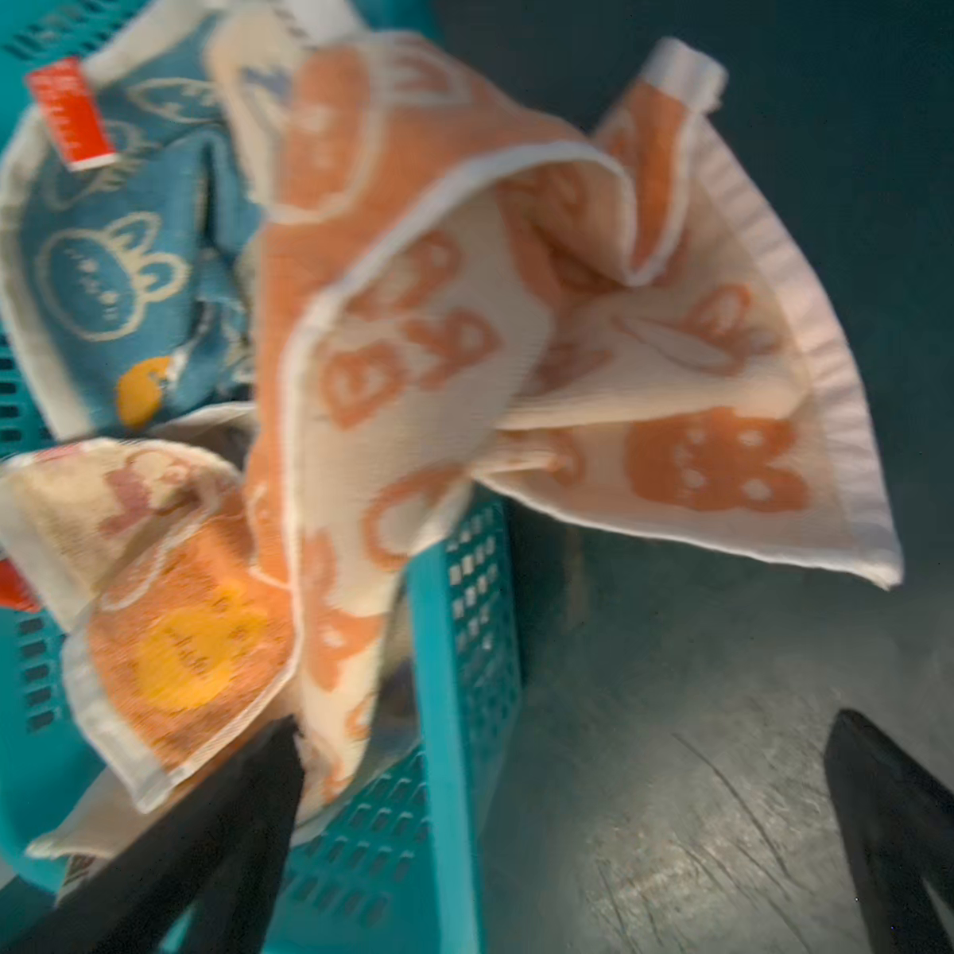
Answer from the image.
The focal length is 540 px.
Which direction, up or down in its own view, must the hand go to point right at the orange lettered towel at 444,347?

up

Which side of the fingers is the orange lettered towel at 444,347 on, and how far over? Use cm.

2.3 left

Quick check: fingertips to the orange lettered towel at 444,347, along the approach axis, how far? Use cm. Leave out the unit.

6.4

